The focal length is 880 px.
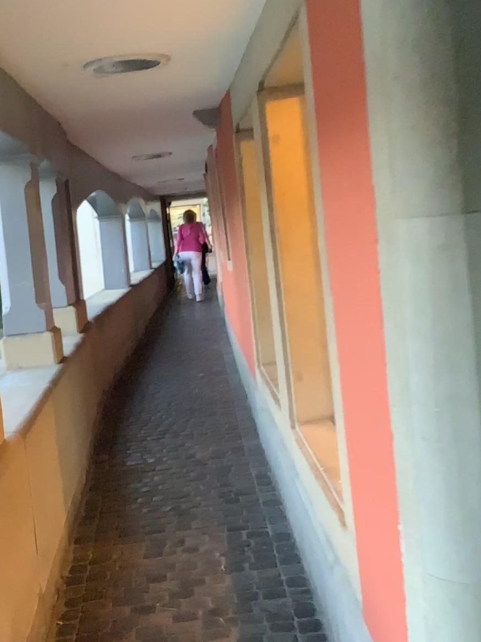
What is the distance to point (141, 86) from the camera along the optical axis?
4.32 m

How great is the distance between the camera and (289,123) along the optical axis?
11.0 feet

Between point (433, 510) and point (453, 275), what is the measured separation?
42cm

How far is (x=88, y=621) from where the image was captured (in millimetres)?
3127

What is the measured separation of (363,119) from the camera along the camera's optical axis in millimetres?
1737

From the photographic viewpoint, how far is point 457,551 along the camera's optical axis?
1550 millimetres

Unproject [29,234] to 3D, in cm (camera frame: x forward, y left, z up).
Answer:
(458, 111, 46)

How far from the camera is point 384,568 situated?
1711 mm

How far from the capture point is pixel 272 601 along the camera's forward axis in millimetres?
3155

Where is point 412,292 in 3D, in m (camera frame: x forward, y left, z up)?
(1.52, -0.29, 0.05)

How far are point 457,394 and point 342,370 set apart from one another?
609mm

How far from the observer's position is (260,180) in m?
3.61

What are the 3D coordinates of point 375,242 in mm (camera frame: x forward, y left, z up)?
(1577, -240, 140)

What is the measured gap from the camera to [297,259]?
3470 mm
